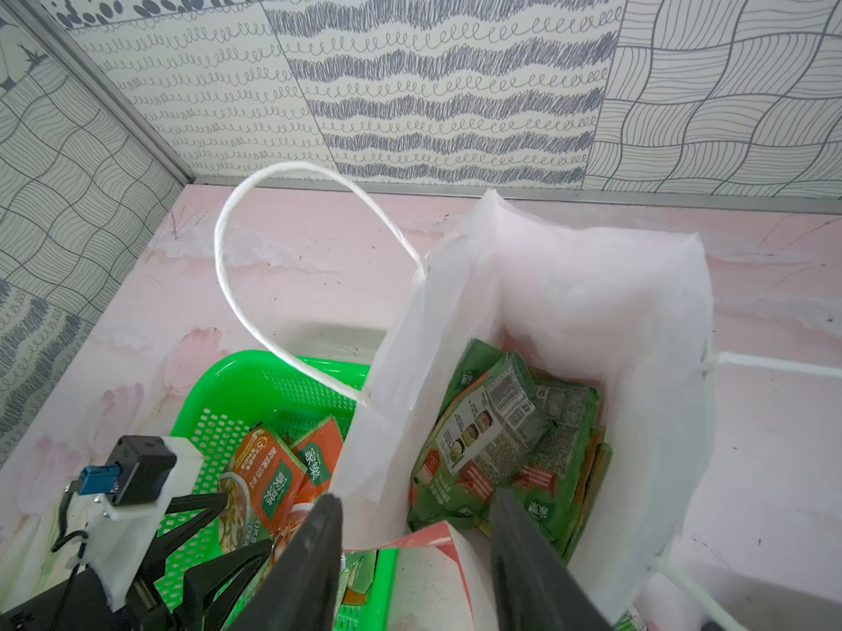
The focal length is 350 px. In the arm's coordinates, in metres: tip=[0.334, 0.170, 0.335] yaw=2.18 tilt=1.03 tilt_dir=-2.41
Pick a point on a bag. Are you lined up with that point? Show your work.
Bag: at (596, 298)
Where the gripper would land if it went straight down: (474, 534)
Offset right in the image ≈ 0.100 m
Offset up in the image ≈ 0.120 m
Image right, in the arm's axes = (cos(yaw), sin(yaw)) = (cos(2.18), sin(2.18)) = (-0.572, 0.820)
Image up, in the arm's axes = (-sin(yaw), cos(yaw)) = (-0.820, -0.572)
Move = offset right · image right + offset up · image up = 0.100 · (-0.572, 0.820) + 0.120 · (-0.820, -0.572) = (-0.156, 0.013) m
New position = tip + move = (0.334, 0.170) + (-0.156, 0.013) = (0.178, 0.183) m
Distance to move = √((-0.156)² + 0.013²) = 0.157 m
Lined up (within 0.02 m)? 0.157 ≥ 0.02, so no
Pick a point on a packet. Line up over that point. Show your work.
Packet: at (263, 478)
Where the gripper would land if it went straight down: (474, 534)
Offset right in the image ≈ -0.212 m
Offset up in the image ≈ 0.044 m
Image right, in the arm's axes = (cos(yaw), sin(yaw)) = (cos(2.18), sin(2.18)) = (-0.572, 0.820)
Image up, in the arm's axes = (-sin(yaw), cos(yaw)) = (-0.820, -0.572)
Move = offset right · image right + offset up · image up = -0.212 · (-0.572, 0.820) + 0.044 · (-0.820, -0.572) = (0.085, -0.199) m
New position = tip + move = (0.334, 0.170) + (0.085, -0.199) = (0.419, -0.029) m
Distance to move = √(0.085² + (-0.199)²) = 0.216 m
Lined up to begin with (within 0.02 m)? 0.216 ≥ 0.02, so no
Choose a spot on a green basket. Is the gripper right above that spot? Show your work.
Green basket: at (249, 390)
Where the gripper would land if it went straight down: (474, 534)
Offset right in the image ≈ -0.256 m
Offset up in the image ≈ 0.137 m
Image right, in the arm's axes = (cos(yaw), sin(yaw)) = (cos(2.18), sin(2.18)) = (-0.572, 0.820)
Image up, in the arm's axes = (-sin(yaw), cos(yaw)) = (-0.820, -0.572)
Move = offset right · image right + offset up · image up = -0.256 · (-0.572, 0.820) + 0.137 · (-0.820, -0.572) = (0.034, -0.288) m
New position = tip + move = (0.334, 0.170) + (0.034, -0.288) = (0.368, -0.118) m
Distance to move = √(0.034² + (-0.288)²) = 0.290 m
Lined up (within 0.02 m)? 0.290 ≥ 0.02, so no
